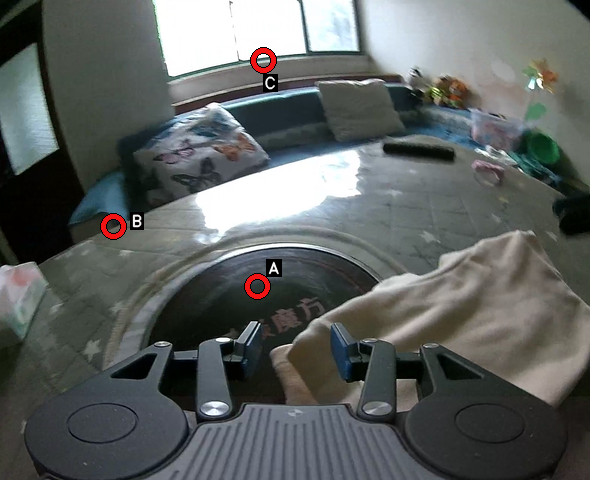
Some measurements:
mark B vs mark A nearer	mark A
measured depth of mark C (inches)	86
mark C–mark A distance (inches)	101
